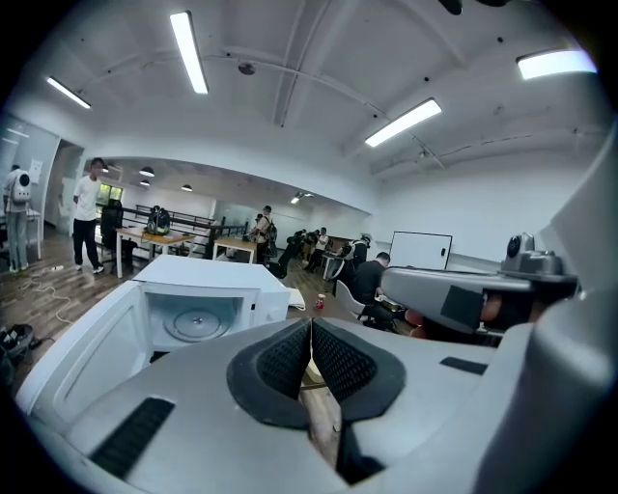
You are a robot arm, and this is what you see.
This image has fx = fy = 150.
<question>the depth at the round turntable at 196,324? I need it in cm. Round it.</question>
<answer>About 41 cm.</answer>
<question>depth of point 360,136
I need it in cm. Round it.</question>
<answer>About 236 cm.</answer>
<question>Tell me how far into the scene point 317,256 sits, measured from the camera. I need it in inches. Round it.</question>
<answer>About 195 in.</answer>
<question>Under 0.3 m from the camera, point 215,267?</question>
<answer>Nope.</answer>
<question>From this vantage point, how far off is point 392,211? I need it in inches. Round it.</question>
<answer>About 119 in.</answer>
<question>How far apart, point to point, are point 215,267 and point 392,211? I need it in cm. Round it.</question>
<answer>About 350 cm.</answer>
